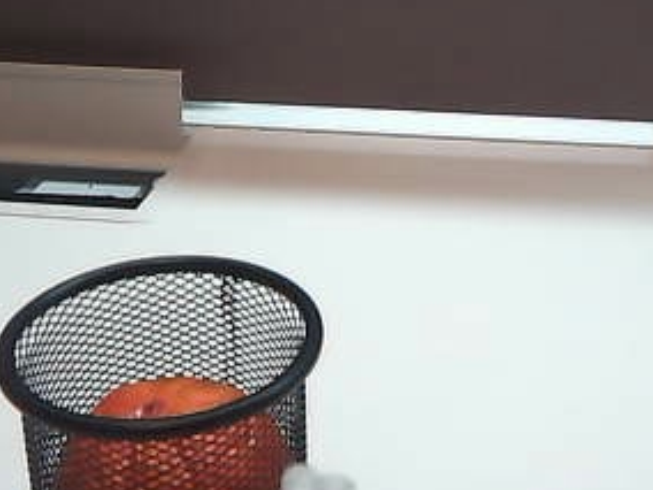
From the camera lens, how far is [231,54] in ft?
2.254

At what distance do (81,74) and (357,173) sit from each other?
0.625 ft

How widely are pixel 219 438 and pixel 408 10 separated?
0.433 metres

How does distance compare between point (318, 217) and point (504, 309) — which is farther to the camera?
point (318, 217)

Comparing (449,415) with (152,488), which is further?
(449,415)

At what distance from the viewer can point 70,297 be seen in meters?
0.326

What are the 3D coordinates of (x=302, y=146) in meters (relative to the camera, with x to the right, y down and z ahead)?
(-0.016, -0.066, 0.694)

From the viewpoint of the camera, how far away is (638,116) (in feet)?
2.180

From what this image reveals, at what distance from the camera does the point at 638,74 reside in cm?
65.1

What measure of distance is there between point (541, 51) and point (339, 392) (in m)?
0.309

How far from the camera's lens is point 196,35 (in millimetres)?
685

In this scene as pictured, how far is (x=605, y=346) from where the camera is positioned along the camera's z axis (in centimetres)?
47.1

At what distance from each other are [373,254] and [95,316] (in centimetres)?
24.0

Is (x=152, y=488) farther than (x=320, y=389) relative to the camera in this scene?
No

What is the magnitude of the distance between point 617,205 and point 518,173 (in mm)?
70

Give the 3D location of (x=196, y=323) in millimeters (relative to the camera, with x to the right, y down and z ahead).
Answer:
(-42, 25, 345)

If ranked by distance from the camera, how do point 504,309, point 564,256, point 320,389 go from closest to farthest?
point 320,389 < point 504,309 < point 564,256

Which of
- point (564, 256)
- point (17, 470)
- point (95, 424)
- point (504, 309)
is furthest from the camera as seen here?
point (564, 256)

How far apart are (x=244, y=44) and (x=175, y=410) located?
1.364 ft

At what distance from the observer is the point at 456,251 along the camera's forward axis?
0.553m

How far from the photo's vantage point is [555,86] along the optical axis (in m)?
0.663

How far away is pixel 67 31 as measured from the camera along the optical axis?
699mm

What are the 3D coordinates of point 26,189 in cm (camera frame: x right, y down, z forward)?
(-18.0, -3.4, 63.4)
